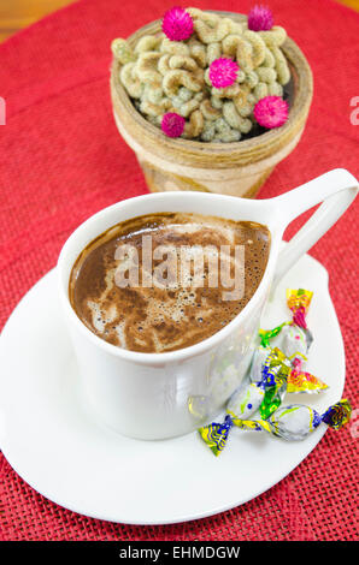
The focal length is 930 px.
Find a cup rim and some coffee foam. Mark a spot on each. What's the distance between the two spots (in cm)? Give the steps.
Cup rim: pixel (168, 354), depth ≈ 35.8 cm
Coffee foam: pixel (159, 302), depth ≈ 39.5 cm
Difference across the image ≈ 2.0 cm
Depth difference = 39.5 - 35.8 = 3.7 cm
Straight-line distance = √(difference across the image² + depth difference²) = √(2.0² + 3.7²) = 4.2 cm
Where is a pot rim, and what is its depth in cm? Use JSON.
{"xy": [212, 148], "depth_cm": 47.1}
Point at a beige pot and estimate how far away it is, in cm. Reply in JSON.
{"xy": [212, 156], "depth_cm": 47.0}
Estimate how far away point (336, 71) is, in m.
0.603
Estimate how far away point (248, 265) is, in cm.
40.2
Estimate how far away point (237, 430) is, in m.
0.408
